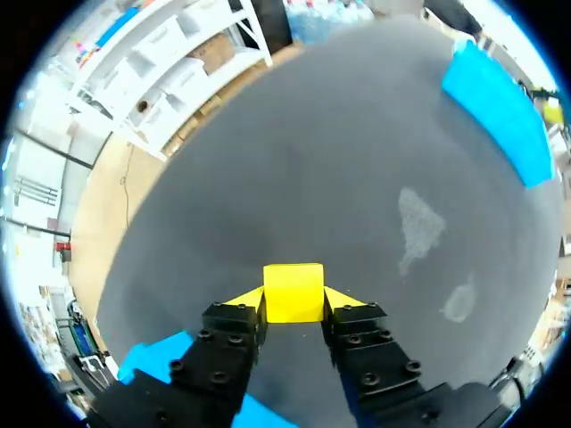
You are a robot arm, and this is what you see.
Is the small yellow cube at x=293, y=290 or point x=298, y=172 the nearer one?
small yellow cube at x=293, y=290
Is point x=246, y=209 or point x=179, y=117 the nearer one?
point x=246, y=209
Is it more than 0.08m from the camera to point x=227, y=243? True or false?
True
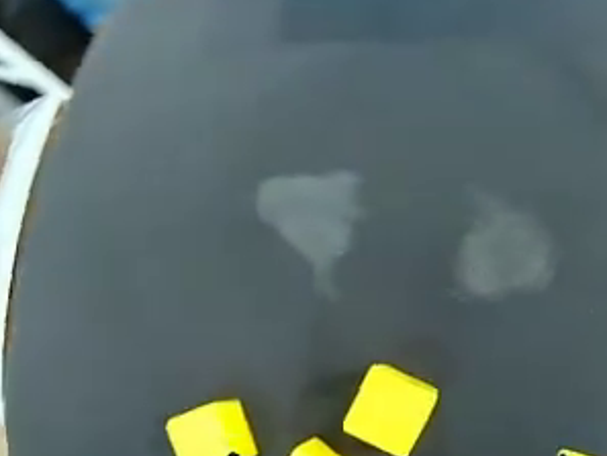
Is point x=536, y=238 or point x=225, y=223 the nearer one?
point x=536, y=238
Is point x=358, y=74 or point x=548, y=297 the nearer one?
point x=548, y=297
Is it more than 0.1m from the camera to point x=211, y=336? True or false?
True
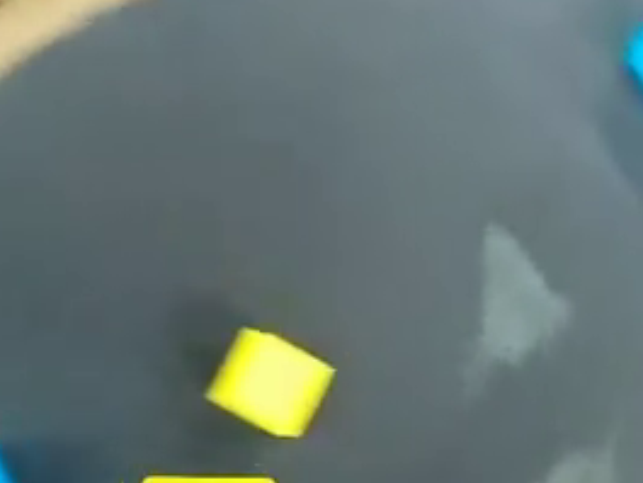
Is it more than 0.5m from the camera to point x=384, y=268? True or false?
False
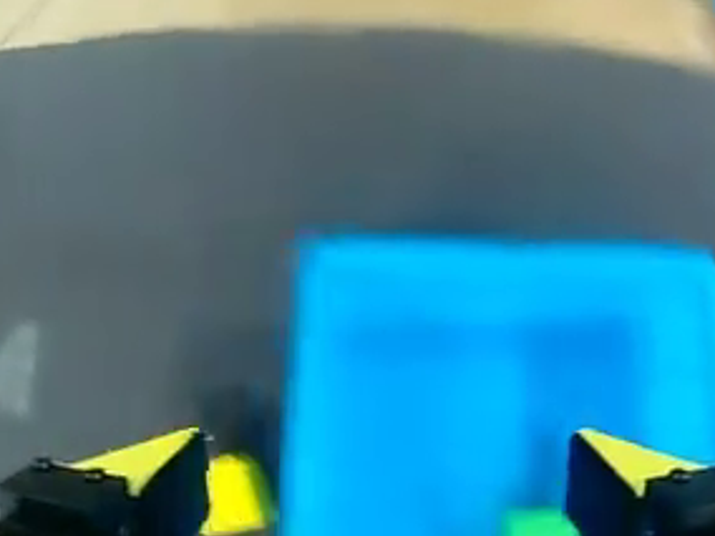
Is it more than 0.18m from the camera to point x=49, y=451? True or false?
True
